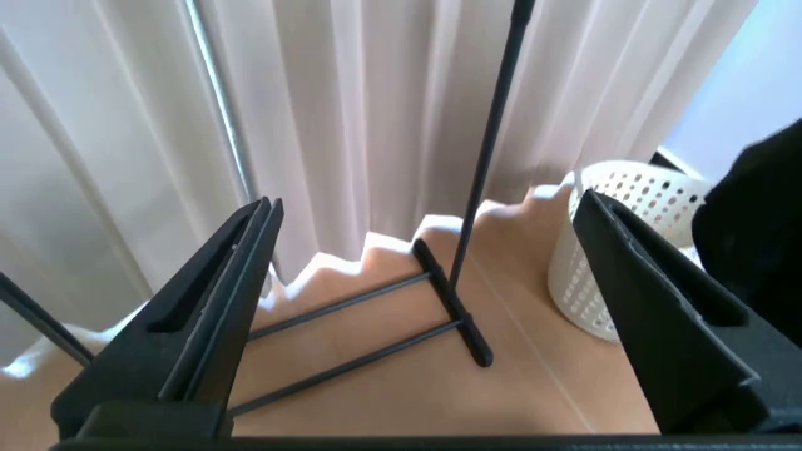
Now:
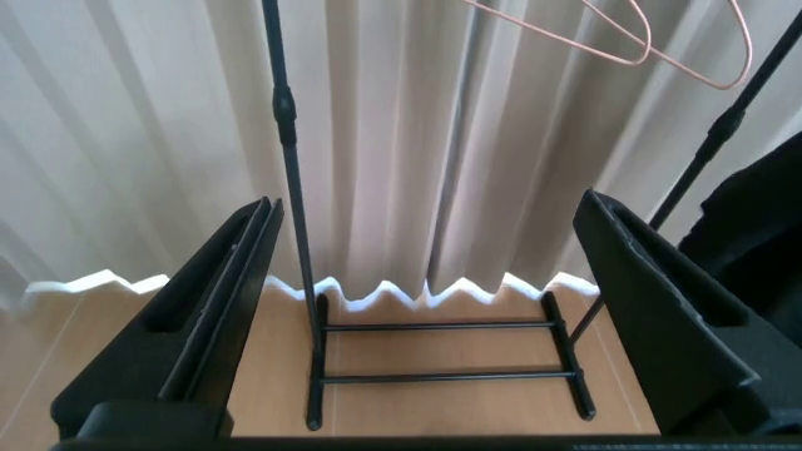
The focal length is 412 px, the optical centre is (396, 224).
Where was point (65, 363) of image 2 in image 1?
out of view
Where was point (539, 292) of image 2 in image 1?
[409, 243]
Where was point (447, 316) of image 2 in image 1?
[311, 303]
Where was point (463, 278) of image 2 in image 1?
[318, 254]
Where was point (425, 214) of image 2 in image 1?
[222, 189]
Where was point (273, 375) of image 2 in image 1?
out of view
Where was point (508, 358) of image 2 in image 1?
[390, 329]
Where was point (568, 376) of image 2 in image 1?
[457, 325]
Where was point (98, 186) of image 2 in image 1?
out of view
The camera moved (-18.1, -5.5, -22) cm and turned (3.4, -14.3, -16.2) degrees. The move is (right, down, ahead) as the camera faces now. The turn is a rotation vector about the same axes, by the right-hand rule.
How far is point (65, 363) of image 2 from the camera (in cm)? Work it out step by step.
Same point in image 1: out of view, so can't triangulate
Depth ~ 116.8 cm
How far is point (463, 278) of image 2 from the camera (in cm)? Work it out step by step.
Same point in image 1: (318, 254)
Lens distortion: small
Corrected for the turn = (318, 254) rotated by (-3.4, 14.3, 16.2) degrees = (412, 269)
Disparity in x = 412 - 463 = -51 px
Pixels from centre = 412 - 396 = 16 px
Depth = (focal length * move right - pixels from centre * move ahead) / disparity = (412 * (-18.1) - 16 * (-22)) / (-51) = (-7457.2 - (-352)) / (-51) = -7105.2 / (-51) = 139.3 cm
